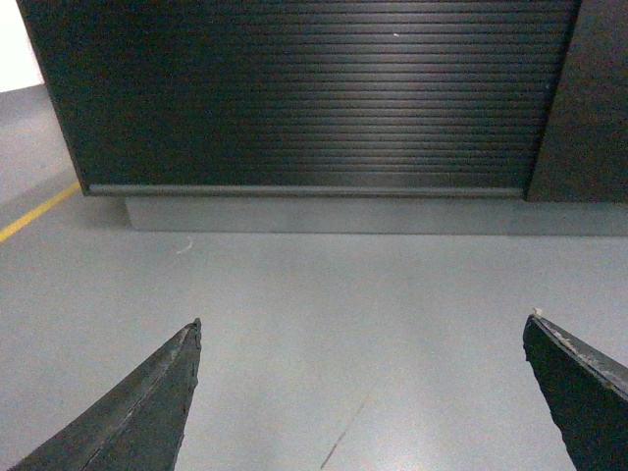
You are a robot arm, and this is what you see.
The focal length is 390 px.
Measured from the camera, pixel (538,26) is 92 centimetres away.
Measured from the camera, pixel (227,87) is 102 centimetres away.
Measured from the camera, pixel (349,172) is 112 centimetres away.
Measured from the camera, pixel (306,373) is 79 centimetres away.
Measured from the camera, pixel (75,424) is 7 centimetres away.
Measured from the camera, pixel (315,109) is 104 centimetres away.
